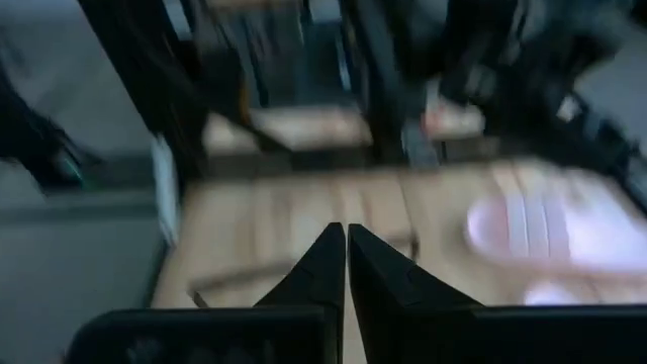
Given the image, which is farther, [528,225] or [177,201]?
[177,201]

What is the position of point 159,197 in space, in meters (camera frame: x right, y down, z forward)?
(-0.262, 0.027, 0.529)

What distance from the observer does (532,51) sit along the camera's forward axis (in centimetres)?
26.1

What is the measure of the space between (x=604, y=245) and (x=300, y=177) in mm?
474

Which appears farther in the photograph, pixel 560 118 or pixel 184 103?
pixel 184 103

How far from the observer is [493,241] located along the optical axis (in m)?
0.48

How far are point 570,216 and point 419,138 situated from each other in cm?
26.8

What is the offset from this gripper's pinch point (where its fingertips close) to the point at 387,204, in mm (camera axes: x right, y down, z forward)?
(97, 21, 435)

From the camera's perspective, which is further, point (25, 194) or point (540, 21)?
point (25, 194)

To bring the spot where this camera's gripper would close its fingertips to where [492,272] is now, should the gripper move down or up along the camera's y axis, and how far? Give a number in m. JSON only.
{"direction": "down", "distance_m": 0.108}

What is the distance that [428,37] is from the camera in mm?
355

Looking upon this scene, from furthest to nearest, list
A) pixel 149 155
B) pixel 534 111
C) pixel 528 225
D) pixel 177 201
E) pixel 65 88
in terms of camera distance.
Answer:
1. pixel 65 88
2. pixel 149 155
3. pixel 177 201
4. pixel 528 225
5. pixel 534 111

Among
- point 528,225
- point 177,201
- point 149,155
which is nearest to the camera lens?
point 528,225

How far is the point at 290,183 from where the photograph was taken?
0.59m

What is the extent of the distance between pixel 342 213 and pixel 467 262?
0.20 metres

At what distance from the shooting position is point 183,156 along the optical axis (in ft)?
1.83

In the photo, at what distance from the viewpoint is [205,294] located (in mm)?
454

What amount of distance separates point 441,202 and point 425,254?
105mm

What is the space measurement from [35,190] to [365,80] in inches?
24.95

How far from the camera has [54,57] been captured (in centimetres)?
279.0

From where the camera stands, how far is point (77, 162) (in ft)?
2.00

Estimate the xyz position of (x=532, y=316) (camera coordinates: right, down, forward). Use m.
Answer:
(0.023, 0.015, 0.035)

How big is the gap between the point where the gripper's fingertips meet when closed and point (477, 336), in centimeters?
7.4

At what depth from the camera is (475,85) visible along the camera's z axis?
269mm

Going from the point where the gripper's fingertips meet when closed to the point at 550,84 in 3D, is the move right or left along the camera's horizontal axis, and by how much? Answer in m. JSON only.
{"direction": "right", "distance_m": 0.169}

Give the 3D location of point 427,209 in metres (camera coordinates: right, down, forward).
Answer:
(0.170, 0.047, 0.533)

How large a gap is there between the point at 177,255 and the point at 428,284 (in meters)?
0.51
